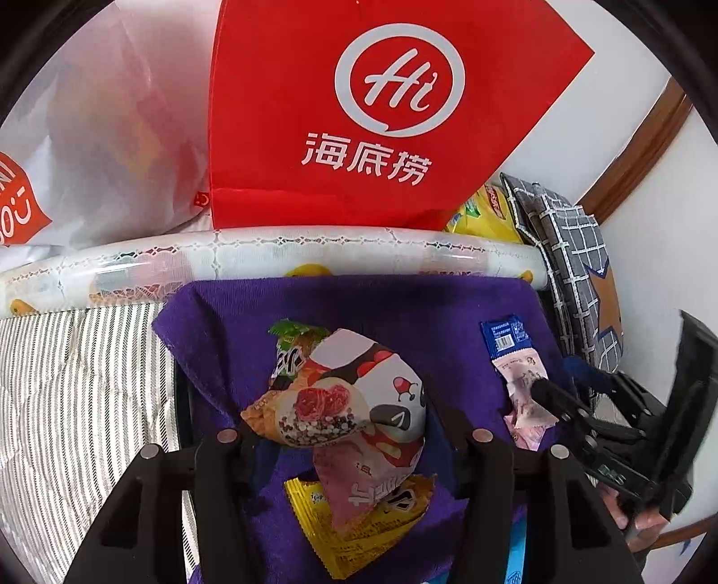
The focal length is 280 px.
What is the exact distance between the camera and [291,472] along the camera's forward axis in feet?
0.47

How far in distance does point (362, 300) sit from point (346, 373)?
0.355 feet

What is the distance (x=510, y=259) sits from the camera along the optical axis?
0.830 ft

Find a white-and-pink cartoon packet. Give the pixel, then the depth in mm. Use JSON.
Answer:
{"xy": [382, 395], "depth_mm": 91}

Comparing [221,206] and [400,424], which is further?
[221,206]

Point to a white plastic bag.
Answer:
(103, 135)

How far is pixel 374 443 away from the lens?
0.09 metres

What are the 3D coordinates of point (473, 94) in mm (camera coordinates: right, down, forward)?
(79, -144, 127)

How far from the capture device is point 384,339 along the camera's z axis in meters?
0.21

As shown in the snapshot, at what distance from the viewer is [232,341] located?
163 millimetres

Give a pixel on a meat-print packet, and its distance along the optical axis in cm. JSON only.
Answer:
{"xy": [314, 413], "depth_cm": 8.0}

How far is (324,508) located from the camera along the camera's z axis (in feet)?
0.40

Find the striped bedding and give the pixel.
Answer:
(76,382)

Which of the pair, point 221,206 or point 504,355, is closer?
point 221,206

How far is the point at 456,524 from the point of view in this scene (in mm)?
148

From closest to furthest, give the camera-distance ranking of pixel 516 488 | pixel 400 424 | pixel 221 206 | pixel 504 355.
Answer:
pixel 516 488 → pixel 400 424 → pixel 221 206 → pixel 504 355

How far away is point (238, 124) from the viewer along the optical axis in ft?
0.42

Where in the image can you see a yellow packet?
[359,530]

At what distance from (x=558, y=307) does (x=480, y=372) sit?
16.6cm

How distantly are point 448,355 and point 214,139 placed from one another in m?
0.24

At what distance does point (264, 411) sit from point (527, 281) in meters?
0.29

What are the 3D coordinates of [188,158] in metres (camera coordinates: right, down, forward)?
(-0.141, -0.131, 0.176)

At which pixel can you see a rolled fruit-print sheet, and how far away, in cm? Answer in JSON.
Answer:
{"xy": [269, 256], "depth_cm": 16.2}
